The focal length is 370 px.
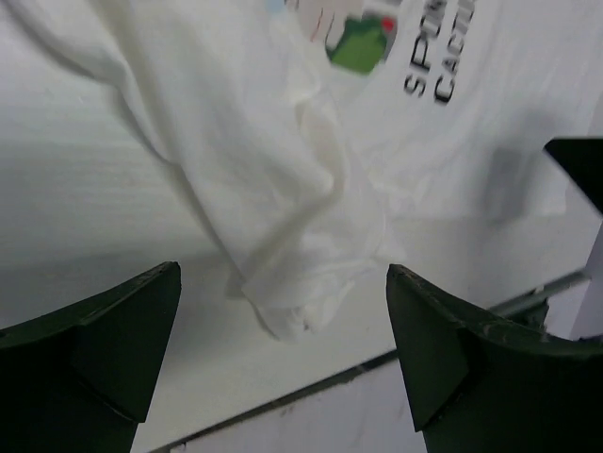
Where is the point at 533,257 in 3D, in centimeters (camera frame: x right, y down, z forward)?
(32.2, 3.6, 49.3)

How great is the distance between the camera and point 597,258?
2.162 ft

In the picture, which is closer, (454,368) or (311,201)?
(454,368)

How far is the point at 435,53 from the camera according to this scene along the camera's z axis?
0.26m

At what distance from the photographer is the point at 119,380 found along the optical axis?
0.10m

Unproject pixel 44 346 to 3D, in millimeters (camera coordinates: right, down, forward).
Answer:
(-49, 23, 72)

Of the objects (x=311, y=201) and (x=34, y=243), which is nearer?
(x=34, y=243)

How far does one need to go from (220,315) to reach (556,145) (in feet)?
0.95

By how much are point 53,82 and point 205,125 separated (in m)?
0.07

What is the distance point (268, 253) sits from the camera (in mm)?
216

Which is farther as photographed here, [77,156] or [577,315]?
[577,315]

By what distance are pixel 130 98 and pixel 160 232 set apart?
2.59 inches

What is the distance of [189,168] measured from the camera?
0.19m

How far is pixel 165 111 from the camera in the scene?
0.568 ft

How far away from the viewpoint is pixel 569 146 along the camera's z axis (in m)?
0.29

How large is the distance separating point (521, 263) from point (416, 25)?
361mm

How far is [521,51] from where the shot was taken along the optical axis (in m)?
0.33

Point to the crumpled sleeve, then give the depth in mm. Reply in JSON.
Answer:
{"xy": [301, 293], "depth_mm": 213}
